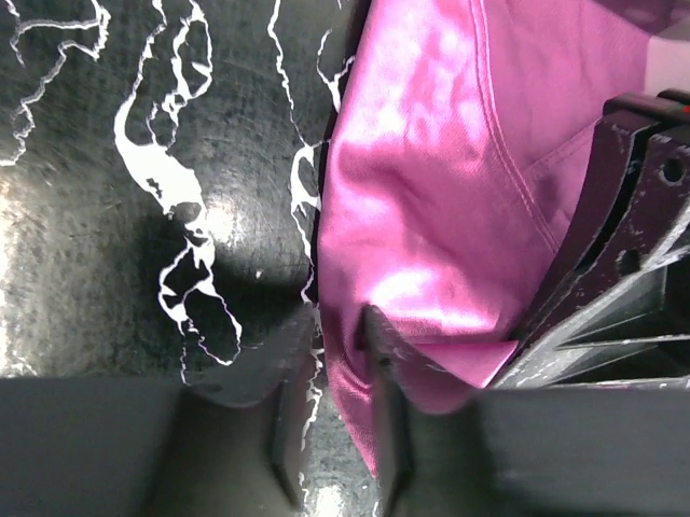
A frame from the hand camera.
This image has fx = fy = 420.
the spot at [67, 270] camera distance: 11.9cm
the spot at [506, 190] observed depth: 18.5cm
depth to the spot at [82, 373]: 12.5cm
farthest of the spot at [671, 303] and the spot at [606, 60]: the spot at [606, 60]
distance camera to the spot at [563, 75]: 19.4cm
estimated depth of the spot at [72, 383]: 3.4cm
